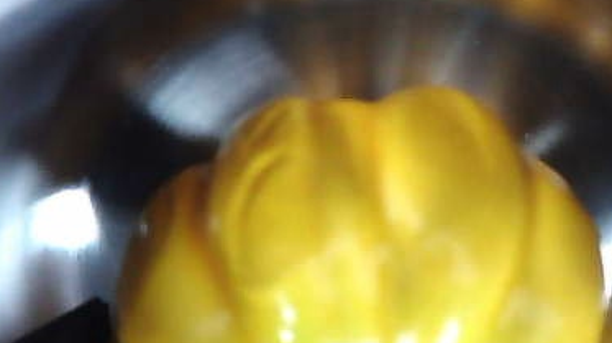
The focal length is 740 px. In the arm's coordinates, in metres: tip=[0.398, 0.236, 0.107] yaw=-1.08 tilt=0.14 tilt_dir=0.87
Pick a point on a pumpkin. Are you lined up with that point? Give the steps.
Pumpkin: at (379, 310)
Spot straight below the gripper: (371, 321)
Gap right in the picture: about 0.002 m
Gap up in the picture: about 0.021 m
Picture right, in the arm's axes = (cos(yaw), sin(yaw)) = (cos(-1.08), sin(-1.08)) = (0.471, -0.882)
Picture up, in the arm's axes = (-sin(yaw), cos(yaw)) = (0.882, 0.471)
Move = gap right * picture right + gap up * picture up = 0.002 * (0.471, -0.882) + 0.021 * (0.882, 0.471) = (0.019, 0.008) m
New position = tip + move = (0.398, 0.236) + (0.019, 0.008) = (0.417, 0.244) m
Distance to move = sqrt(0.019^2 + 0.008^2) = 0.021 m
Lined up (within 0.02 m)? 0.021 >= 0.02, so no
